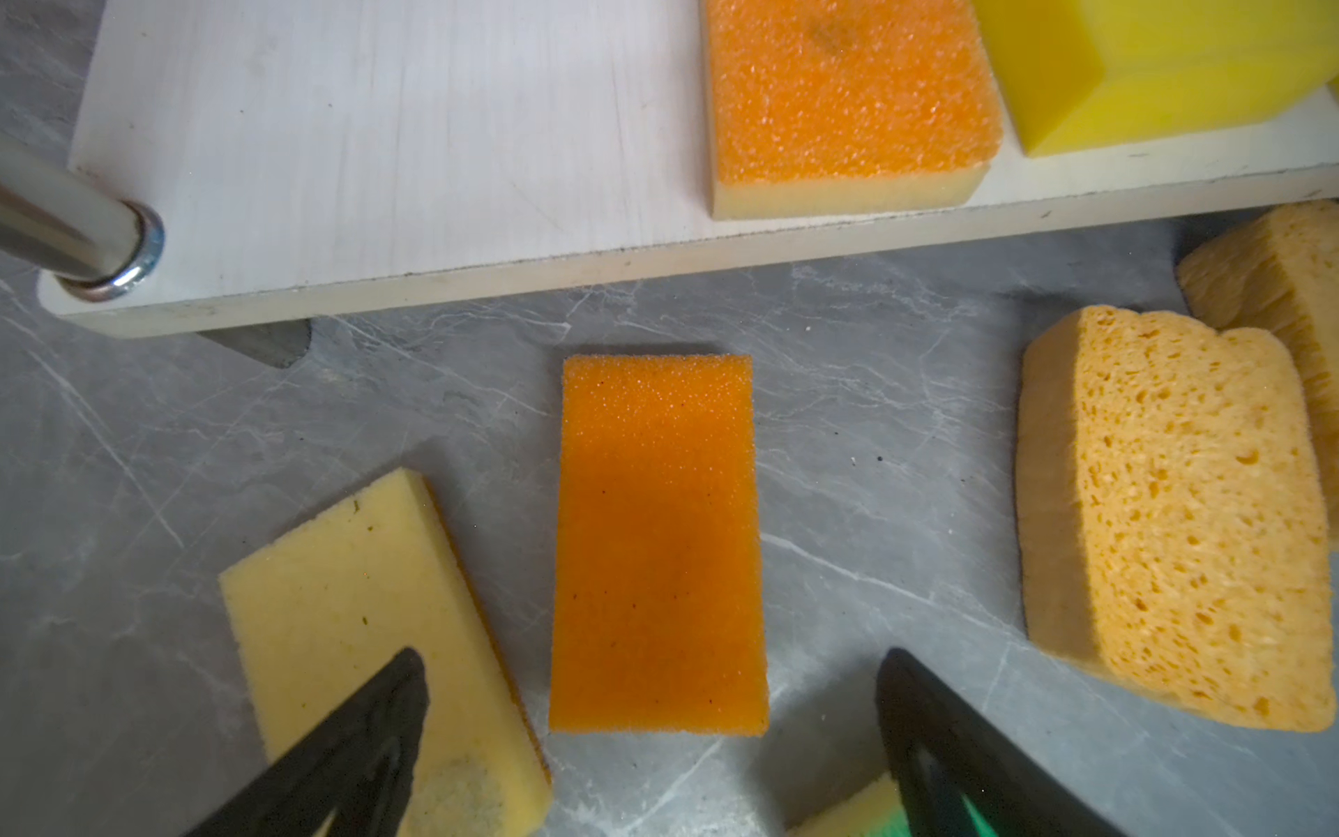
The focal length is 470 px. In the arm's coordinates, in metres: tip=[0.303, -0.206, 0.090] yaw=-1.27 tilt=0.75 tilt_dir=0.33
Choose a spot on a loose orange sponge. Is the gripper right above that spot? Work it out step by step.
Loose orange sponge: at (657, 543)
Going straight down, the gripper lands at: (652, 635)
Offset right in the picture ≈ 0.002 m
Offset up in the picture ≈ 0.027 m
Picture right, in the arm's axes = (cos(yaw), sin(yaw)) = (cos(-1.27), sin(-1.27)) = (0.296, -0.955)
Picture up, in the arm's axes = (-sin(yaw), cos(yaw)) = (0.955, 0.296)
Move = offset right · picture right + offset up · picture up = 0.002 · (0.296, -0.955) + 0.027 · (0.955, 0.296) = (0.026, 0.006) m
Target = tip + move = (0.303, -0.206) + (0.026, 0.006) = (0.329, -0.200) m
Length of the move = √(0.026² + 0.006²) = 0.027 m
Lined up (within 0.02 m)? 0.027 ≥ 0.02, so no
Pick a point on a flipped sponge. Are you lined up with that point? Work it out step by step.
Flipped sponge: at (347, 623)
Going straight down, the gripper lands at: (652, 635)
Offset right in the picture ≈ -0.099 m
Offset up in the picture ≈ 0.005 m
Picture right, in the arm's axes = (cos(yaw), sin(yaw)) = (cos(-1.27), sin(-1.27)) = (0.296, -0.955)
Picture up, in the arm's axes = (-sin(yaw), cos(yaw)) = (0.955, 0.296)
Move = offset right · picture right + offset up · picture up = -0.099 · (0.296, -0.955) + 0.005 · (0.955, 0.296) = (-0.025, 0.096) m
Target = tip + move = (0.303, -0.206) + (-0.025, 0.096) = (0.278, -0.110) m
Length of the move = √((-0.025)² + 0.096²) = 0.099 m
Lined up (within 0.02 m)? 0.099 ≥ 0.02, so no
